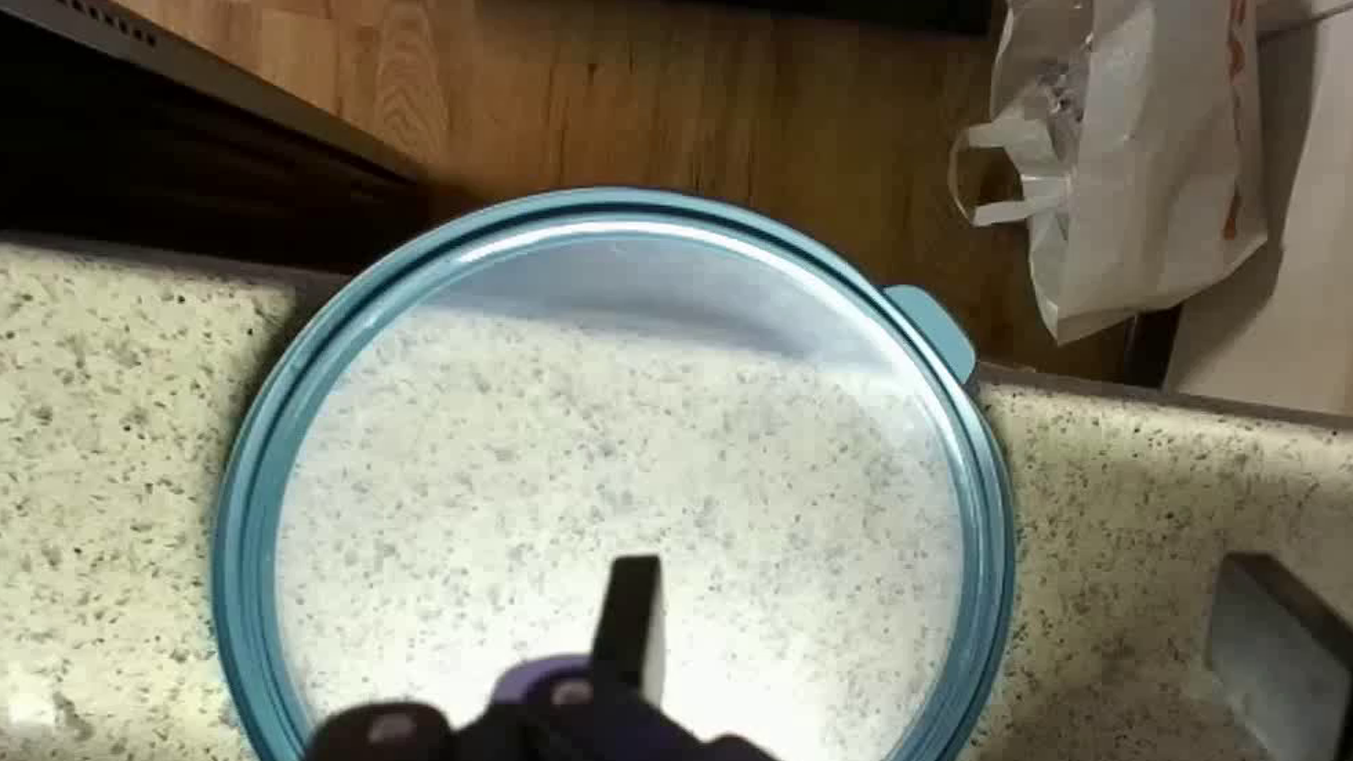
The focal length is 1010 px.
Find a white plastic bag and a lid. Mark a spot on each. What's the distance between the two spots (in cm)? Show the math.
White plastic bag: at (1125, 71), depth ≈ 91.3 cm
Lid: at (610, 379), depth ≈ 37.9 cm
Gap across the image ≈ 51.5 cm
Depth gap = 91.3 - 37.9 = 53.4 cm
Straight-line distance = √(gap across the image² + depth gap²) = √(51.5² + 53.4²) = 74.2 cm
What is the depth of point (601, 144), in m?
1.158
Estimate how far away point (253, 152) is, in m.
0.585
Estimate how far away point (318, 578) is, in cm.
38.0
